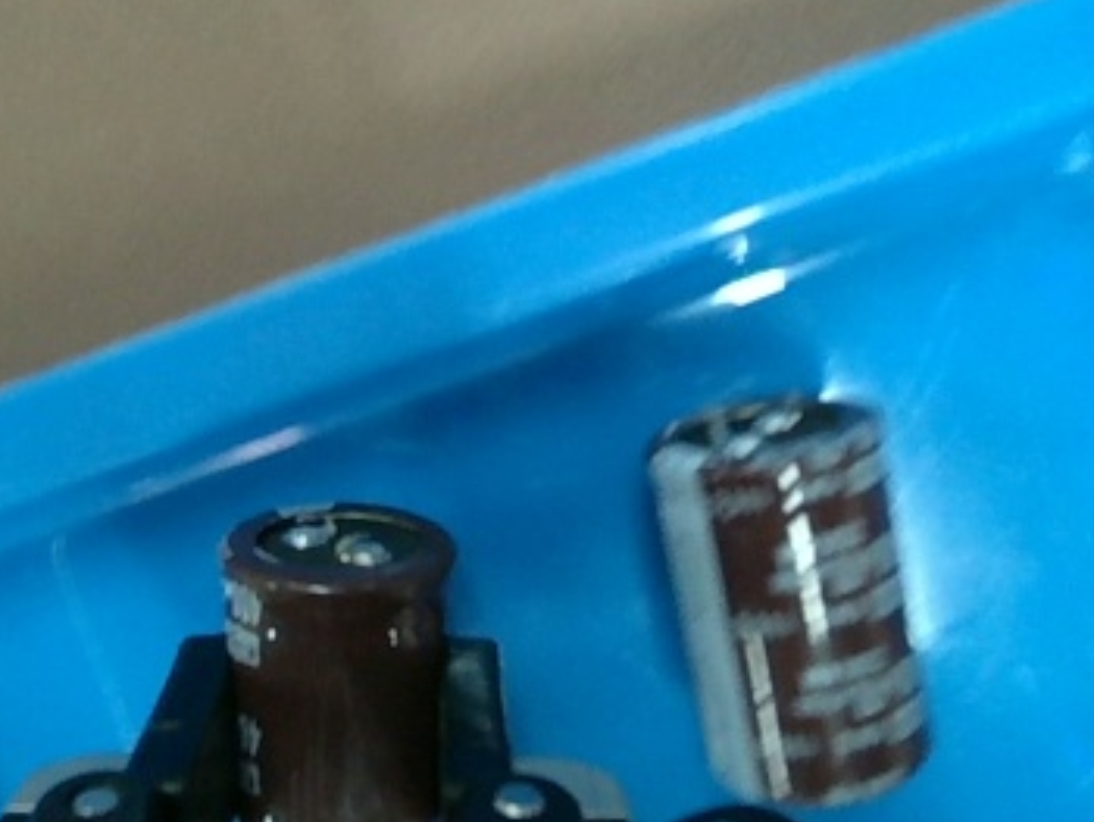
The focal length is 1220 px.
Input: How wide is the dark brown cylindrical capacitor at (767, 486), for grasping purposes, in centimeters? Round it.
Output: Approx. 3 centimeters
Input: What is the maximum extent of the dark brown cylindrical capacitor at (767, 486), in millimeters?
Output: Approx. 51 millimeters
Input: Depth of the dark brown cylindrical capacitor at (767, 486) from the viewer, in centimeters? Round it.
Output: Approx. 15 centimeters
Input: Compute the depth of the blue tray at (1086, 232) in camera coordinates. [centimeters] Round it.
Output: Approx. 16 centimeters
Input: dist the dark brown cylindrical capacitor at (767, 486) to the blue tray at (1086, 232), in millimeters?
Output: Approx. 61 millimeters
